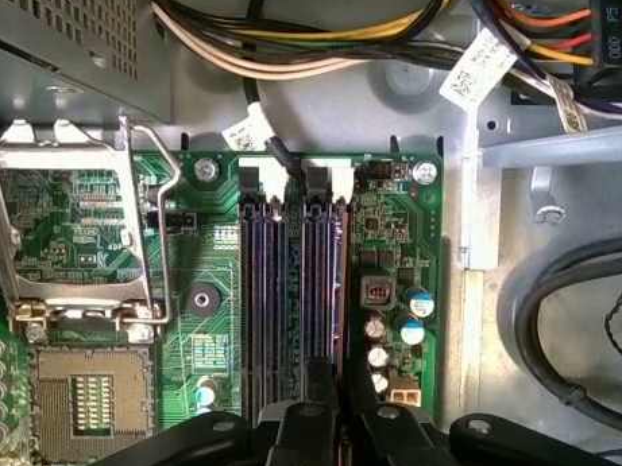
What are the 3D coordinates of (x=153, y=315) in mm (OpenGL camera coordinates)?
(-52, -27, -174)

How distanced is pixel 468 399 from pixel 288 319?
3.14 inches

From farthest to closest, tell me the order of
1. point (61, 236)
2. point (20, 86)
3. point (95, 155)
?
1. point (61, 236)
2. point (95, 155)
3. point (20, 86)

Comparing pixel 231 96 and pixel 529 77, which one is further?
pixel 231 96

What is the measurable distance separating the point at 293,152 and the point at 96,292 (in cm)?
7.9

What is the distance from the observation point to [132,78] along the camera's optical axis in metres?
0.139

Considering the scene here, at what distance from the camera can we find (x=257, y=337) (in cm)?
17.6

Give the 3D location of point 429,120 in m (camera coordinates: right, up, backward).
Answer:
(0.041, 0.039, -0.187)

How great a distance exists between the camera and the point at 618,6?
6.00 inches

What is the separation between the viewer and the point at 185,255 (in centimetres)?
17.8

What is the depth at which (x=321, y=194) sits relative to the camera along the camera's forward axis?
160mm

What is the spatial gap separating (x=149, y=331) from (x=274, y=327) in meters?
0.042

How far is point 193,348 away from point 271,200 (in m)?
0.060

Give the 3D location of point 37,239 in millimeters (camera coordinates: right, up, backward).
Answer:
(-91, -2, -174)

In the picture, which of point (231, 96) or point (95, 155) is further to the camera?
point (231, 96)

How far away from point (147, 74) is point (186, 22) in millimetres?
21

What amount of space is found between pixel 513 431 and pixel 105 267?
13.2cm

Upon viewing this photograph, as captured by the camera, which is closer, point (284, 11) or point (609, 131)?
point (609, 131)

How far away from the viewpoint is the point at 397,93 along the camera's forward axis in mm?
186

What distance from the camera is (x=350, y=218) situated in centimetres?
17.2

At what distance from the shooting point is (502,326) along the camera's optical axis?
0.200 meters

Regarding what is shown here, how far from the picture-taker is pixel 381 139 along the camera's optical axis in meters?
0.187

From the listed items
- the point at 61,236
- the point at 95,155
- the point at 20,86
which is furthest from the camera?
the point at 61,236
